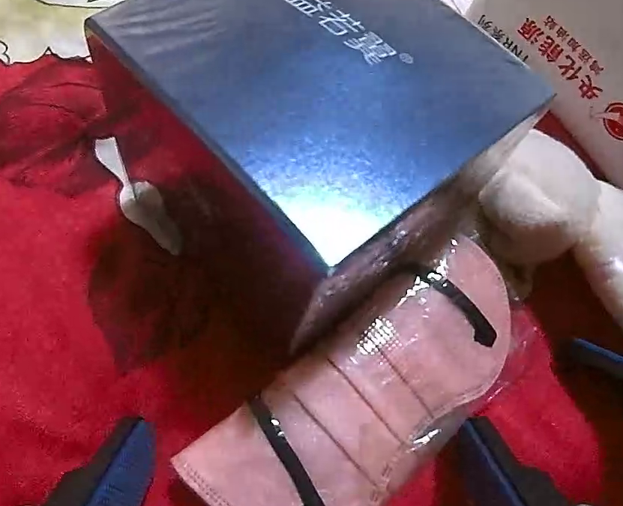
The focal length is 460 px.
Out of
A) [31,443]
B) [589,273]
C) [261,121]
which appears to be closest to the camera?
[261,121]

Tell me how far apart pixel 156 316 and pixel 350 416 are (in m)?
0.055

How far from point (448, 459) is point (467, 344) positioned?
33 millimetres

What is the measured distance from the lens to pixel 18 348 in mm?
99

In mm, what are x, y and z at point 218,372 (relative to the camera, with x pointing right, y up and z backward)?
(-24, -30, -112)

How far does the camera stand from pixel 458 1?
0.606 feet

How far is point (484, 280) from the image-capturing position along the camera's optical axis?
0.371 ft

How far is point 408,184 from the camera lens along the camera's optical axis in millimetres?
70

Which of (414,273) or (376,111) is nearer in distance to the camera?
(376,111)

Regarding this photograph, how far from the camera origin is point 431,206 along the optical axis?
78 millimetres

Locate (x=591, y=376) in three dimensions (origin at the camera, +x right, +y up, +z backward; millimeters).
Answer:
(93, -39, -127)

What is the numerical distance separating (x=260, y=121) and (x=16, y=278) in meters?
0.083

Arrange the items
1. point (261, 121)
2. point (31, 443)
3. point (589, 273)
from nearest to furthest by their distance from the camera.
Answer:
point (261, 121)
point (31, 443)
point (589, 273)

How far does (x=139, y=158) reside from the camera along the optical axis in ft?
0.334

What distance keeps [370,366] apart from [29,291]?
0.090 meters

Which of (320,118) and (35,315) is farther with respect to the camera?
(35,315)

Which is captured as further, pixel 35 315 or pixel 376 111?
pixel 35 315

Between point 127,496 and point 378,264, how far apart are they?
7.3 centimetres

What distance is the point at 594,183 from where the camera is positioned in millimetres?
122

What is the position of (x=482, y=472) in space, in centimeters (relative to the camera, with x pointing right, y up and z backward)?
(4.0, -5.0, -9.2)

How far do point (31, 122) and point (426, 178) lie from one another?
12.2 centimetres

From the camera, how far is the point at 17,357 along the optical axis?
98 mm

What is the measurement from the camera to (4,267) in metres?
0.105
